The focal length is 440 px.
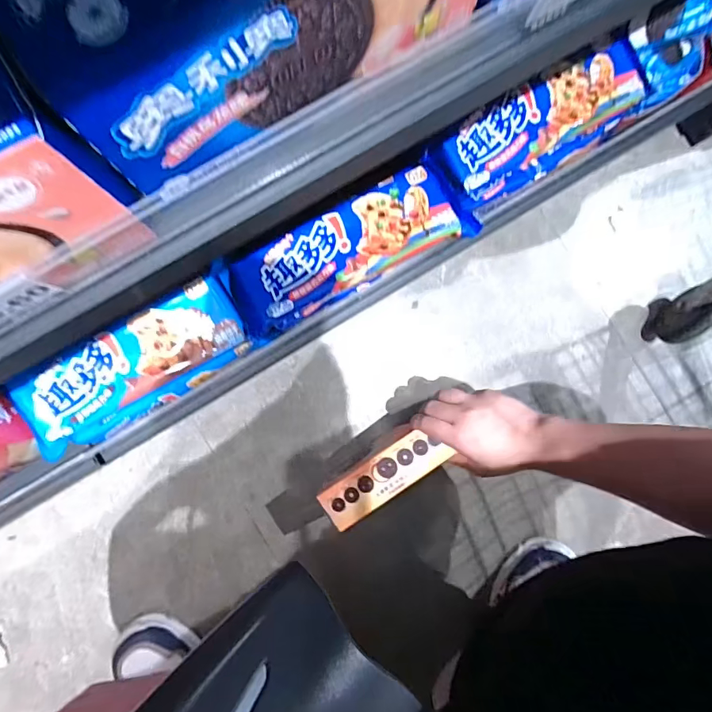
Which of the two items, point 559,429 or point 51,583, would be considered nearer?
point 559,429

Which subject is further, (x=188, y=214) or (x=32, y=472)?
(x=32, y=472)

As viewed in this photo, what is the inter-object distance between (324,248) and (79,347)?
23.2 centimetres

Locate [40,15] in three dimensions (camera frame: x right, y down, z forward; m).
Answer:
(-0.110, -0.119, 0.155)

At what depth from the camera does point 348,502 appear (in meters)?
0.532

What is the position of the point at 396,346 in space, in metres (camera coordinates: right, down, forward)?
(0.060, -0.013, 0.645)

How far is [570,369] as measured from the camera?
65.5 cm

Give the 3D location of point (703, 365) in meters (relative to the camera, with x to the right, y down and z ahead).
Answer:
(0.518, 0.014, 0.659)

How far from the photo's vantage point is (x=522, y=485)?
642mm

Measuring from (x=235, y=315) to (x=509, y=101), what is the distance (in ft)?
1.059

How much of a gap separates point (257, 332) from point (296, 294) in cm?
5.1

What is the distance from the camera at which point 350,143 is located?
0.262 meters

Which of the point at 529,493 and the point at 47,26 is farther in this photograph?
the point at 529,493

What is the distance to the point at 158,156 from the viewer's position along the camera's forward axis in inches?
8.24

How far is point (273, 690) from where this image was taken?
0.130 meters

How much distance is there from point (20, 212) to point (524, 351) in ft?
2.014

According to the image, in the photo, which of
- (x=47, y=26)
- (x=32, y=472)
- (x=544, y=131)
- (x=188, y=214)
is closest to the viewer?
(x=47, y=26)

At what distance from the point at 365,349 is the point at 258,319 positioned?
0.265m

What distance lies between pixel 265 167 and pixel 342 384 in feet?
1.386

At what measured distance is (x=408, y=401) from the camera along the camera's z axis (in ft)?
2.099

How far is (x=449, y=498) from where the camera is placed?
2.113 ft

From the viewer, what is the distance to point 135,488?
2.054ft

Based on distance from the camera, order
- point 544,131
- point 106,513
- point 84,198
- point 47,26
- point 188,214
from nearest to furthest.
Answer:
point 47,26 → point 84,198 → point 188,214 → point 544,131 → point 106,513
